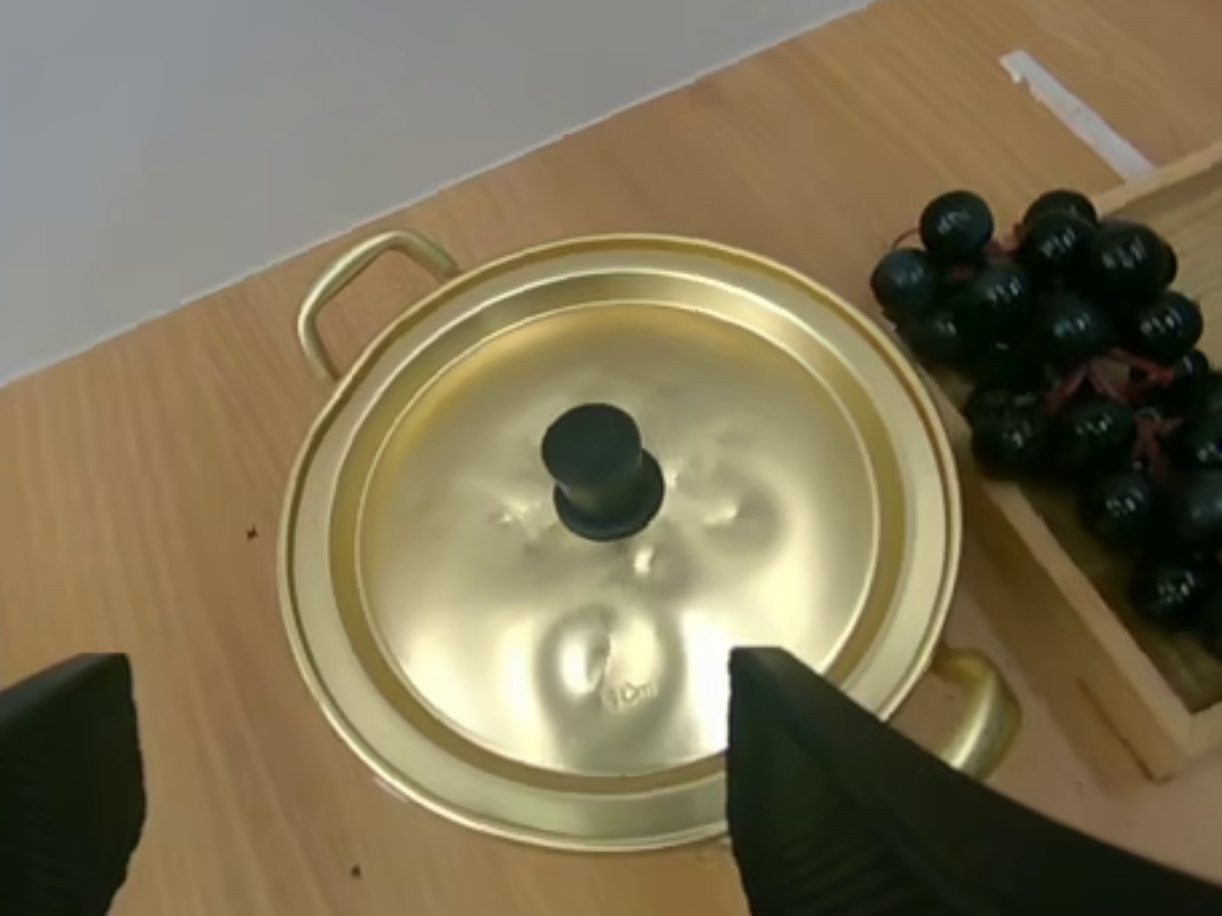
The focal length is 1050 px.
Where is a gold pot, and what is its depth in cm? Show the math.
Location: (621, 535)
Edges: (280, 535), (957, 549)
Span in pixels = √((957 − 280)² + (549 − 535)²) = 677 px
Actual span ≈ 16.9 cm
Depth = focal length × actual span ÷ span in pixels = 1050 × 16.9 ÷ 677 = 26.2 cm
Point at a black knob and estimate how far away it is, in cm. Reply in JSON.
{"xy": [605, 466], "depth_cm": 24.2}
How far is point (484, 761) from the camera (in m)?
0.242
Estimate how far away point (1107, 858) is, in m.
0.067
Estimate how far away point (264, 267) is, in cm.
43.5
